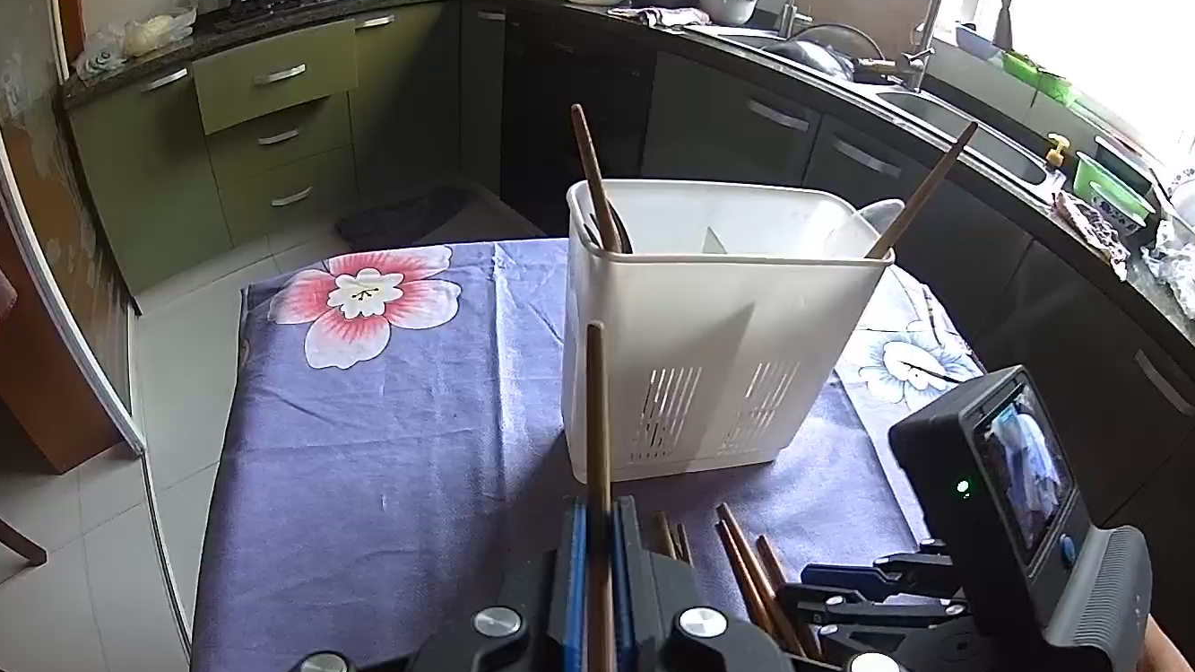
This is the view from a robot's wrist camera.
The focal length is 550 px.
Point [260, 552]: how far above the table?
0.0 cm.
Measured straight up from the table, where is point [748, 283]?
14.6 cm.
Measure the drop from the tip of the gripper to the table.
15.0 cm.
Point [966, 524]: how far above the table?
14.5 cm.
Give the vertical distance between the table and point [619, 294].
14.1 cm.
